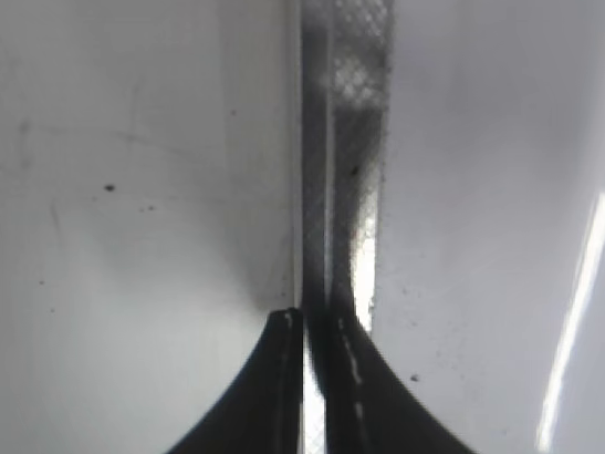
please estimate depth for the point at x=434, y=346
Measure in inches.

About 5.1 inches

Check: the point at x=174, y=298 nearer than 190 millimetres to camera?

Yes

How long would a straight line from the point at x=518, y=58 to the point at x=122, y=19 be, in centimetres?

About 7.1 centimetres

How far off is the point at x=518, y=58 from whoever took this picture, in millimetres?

About 99 millimetres

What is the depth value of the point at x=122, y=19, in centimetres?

About 9.3 centimetres

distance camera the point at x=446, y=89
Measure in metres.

About 0.101 metres

